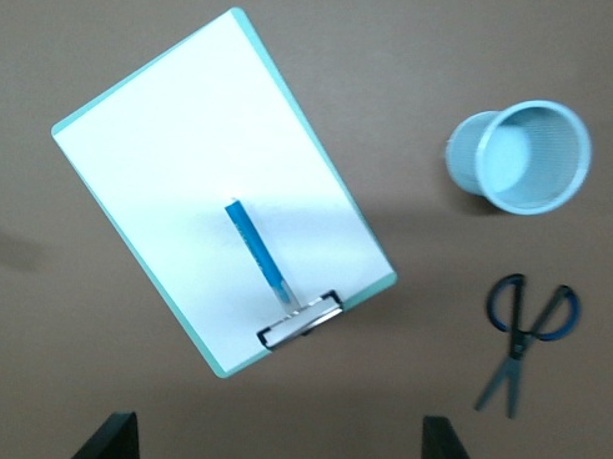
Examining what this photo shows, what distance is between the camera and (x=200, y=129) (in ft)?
1.569

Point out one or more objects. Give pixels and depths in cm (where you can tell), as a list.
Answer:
- light-blue mesh cup [522,156]
- white clipboard [219,237]: 49.5 cm
- blue marker [255,247]: 48.2 cm
- scissors [521,336]: 50.3 cm

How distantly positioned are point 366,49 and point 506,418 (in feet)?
1.377

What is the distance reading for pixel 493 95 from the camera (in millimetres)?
468

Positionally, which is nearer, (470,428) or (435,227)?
(435,227)

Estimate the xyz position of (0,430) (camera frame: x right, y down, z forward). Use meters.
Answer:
(-0.346, 0.228, 0.537)

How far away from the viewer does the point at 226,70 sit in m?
0.469

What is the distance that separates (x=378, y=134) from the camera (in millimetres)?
477

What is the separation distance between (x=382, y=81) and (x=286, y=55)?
95 mm

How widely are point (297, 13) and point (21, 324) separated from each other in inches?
16.93

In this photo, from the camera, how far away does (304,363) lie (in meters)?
0.517

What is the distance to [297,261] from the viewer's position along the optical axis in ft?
1.629

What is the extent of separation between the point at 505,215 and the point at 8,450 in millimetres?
607

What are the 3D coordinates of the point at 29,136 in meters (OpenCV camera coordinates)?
(-0.274, -0.092, 0.485)

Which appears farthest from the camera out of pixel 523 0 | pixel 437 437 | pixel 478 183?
pixel 523 0

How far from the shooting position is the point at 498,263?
49.4 centimetres

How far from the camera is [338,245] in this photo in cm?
49.3

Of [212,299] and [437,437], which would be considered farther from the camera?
[212,299]
